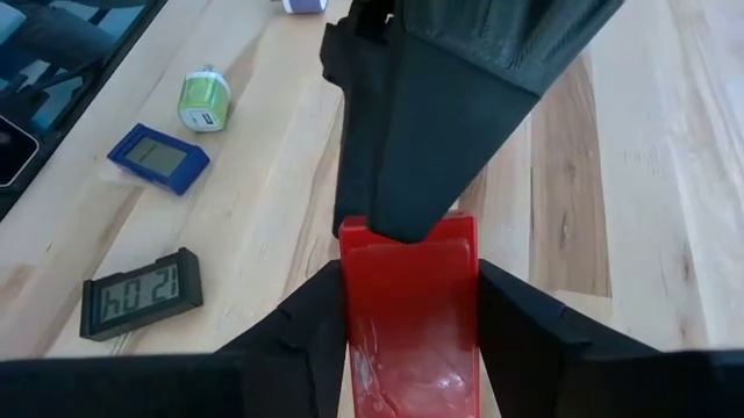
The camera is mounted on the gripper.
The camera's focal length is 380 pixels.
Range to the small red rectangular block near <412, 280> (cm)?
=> 9.3 cm
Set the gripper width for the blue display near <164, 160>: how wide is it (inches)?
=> 1.4 in
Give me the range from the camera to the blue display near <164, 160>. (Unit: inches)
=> 10.4 in
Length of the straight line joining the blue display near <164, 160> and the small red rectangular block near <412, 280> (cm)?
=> 24.0 cm
